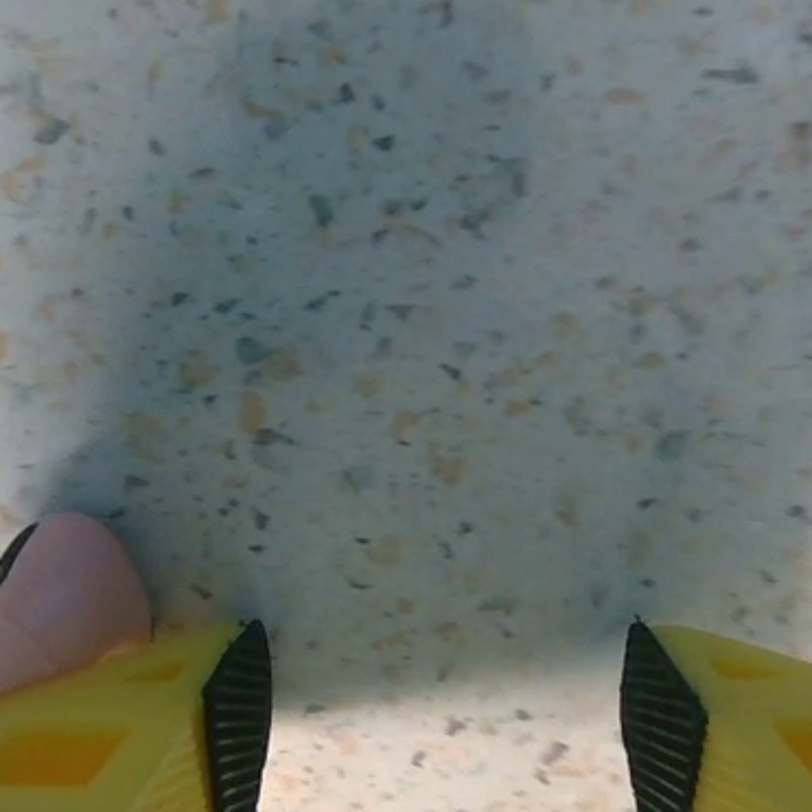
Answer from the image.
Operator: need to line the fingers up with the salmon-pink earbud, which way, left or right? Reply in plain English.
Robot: Should be left.
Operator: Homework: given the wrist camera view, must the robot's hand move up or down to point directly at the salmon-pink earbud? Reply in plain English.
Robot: Shift up, then it points at the salmon-pink earbud.
